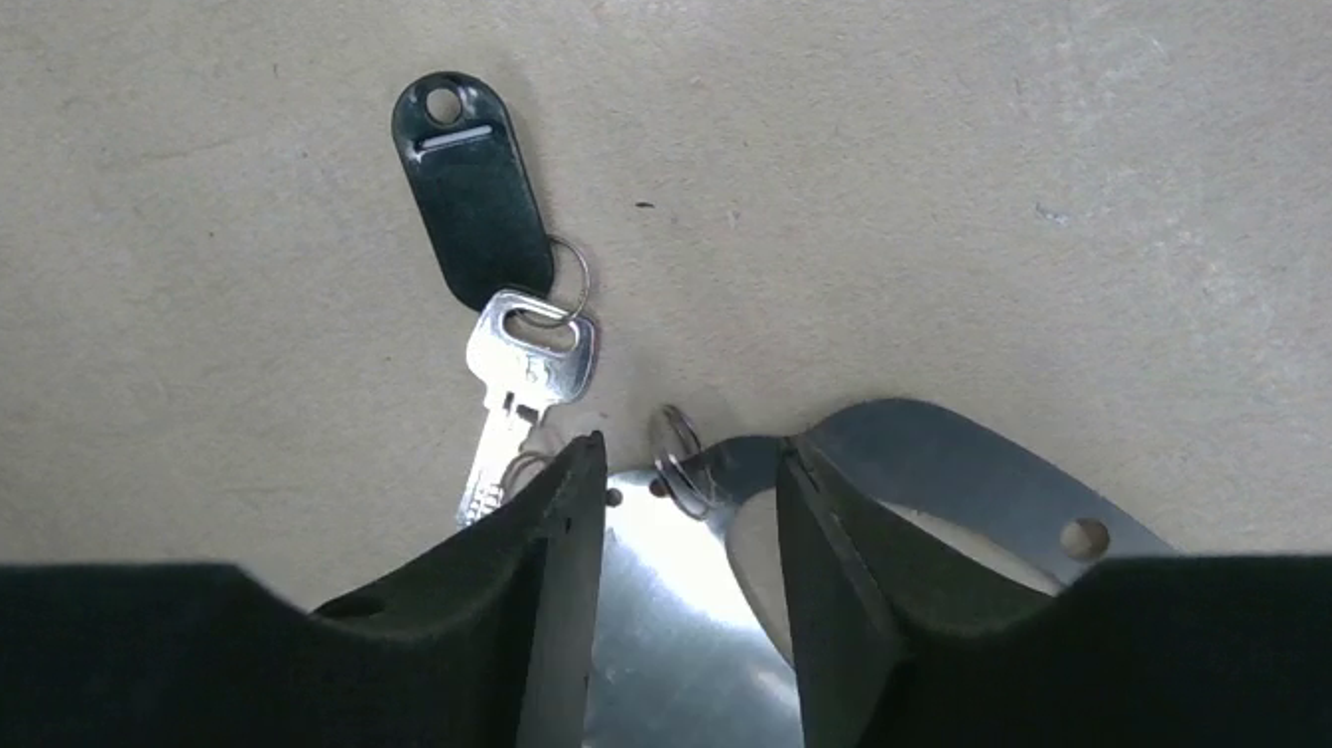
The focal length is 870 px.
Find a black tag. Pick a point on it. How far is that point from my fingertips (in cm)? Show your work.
Where the fingertips would meet: pixel (691, 436), depth: about 14.8 cm
Black tag: pixel (461, 157), depth: about 15.8 cm
Ahead = object depth - fingertip depth = 15.8 - 14.8 = 1.0 cm
Right of the fingertips: about -4.2 cm
Down from the fingertips: about -4.9 cm
Total distance = sqrt(ahead^2 + right^2 + down^2) = sqrt(1.0^2 + (-4.2)^2 + (-4.9)^2) = 6.5 cm
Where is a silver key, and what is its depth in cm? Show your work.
Location: (536, 375)
Edges: (457, 519), (553, 307)
Size in the image = sqrt((553 - 457)^2 + (519 - 307)^2) = 233 px
Actual size: about 4.9 cm
Depth = focal length * actual size / size in the image = 870 * 4.9 / 233 = 18.3 cm
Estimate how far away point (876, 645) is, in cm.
6.8
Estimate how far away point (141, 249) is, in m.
0.175
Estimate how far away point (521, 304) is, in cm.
16.7
